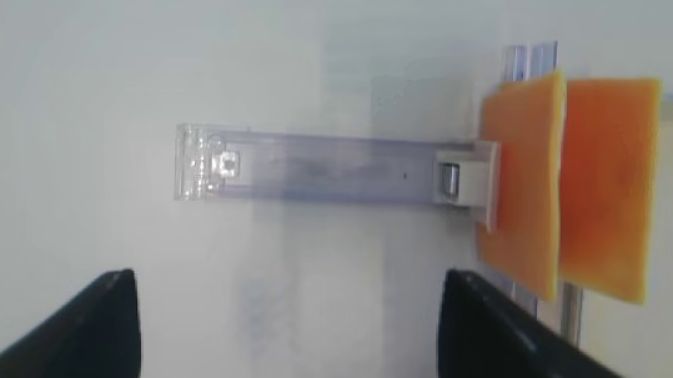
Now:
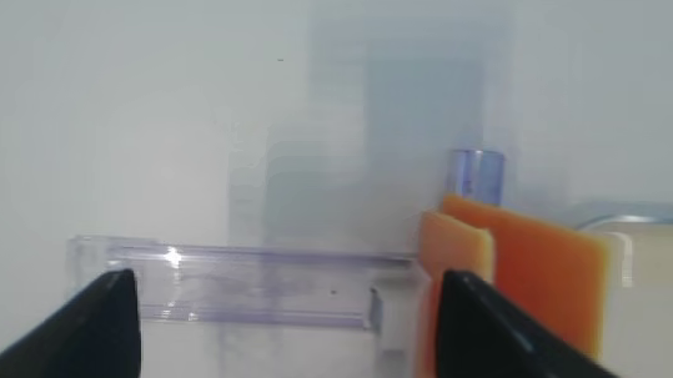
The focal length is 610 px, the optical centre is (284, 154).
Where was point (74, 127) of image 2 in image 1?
[178, 28]
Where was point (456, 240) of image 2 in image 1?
[527, 98]
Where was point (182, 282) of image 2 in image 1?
[272, 164]
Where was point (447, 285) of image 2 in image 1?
on the gripper
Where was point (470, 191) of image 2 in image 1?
[527, 84]
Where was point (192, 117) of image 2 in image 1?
[282, 19]
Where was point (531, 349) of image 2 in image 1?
on the gripper
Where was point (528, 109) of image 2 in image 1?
[579, 11]
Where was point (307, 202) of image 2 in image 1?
[382, 95]
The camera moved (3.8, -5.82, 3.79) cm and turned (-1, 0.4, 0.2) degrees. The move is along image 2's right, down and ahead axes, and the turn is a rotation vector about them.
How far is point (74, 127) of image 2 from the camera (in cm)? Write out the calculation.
Match in image 1: (178, 28)
Lens distortion: small
With the camera's turn undone = (178, 28) rotated by (1, -0.4, -0.2) degrees = (173, 17)
Shift in y = 17 - 127 = -110 px
Pixels from centre = 17 - 154 = -137 px
Depth = (focal length * move down - pixels from centre * move ahead) / shift = (610 * (-5.82) - (-137) * 3.79) / (-110) = (-3550.2 - (-519.23)) / (-110) = -3030.97 / (-110) = 27.6 cm
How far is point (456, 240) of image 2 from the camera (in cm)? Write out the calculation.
Match in image 1: (527, 98)
Lens distortion: small
With the camera's turn undone = (527, 98) rotated by (1, -0.4, -0.2) degrees = (522, 87)
Shift in y = 87 - 240 = -153 px
Pixels from centre = 87 - 154 = -67 px
Depth = (focal length * move down - pixels from centre * move ahead) / shift = (610 * (-5.82) - (-67) * 3.79) / (-153) = (-3550.2 - (-253.93)) / (-153) = -3296.27 / (-153) = 21.5 cm
